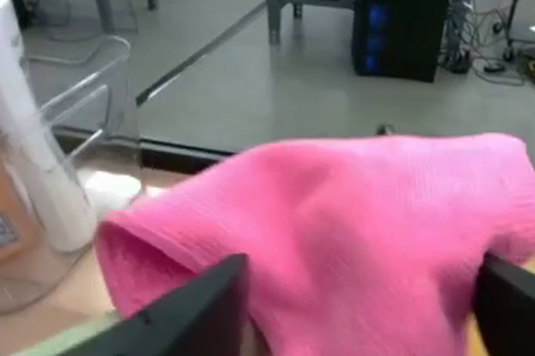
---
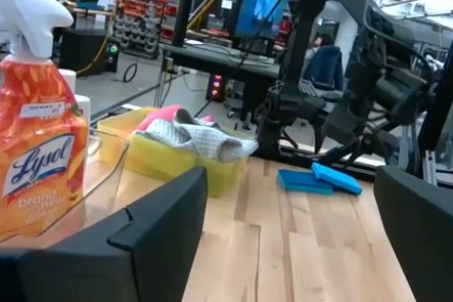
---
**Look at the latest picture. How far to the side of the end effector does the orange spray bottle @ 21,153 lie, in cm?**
left 23.2 cm

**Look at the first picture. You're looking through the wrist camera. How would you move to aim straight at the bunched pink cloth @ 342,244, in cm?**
left 0.7 cm; up 1.0 cm

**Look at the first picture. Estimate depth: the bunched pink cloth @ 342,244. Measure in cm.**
around 10.3 cm

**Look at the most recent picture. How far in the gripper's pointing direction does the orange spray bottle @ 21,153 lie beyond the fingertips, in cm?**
around 17.4 cm

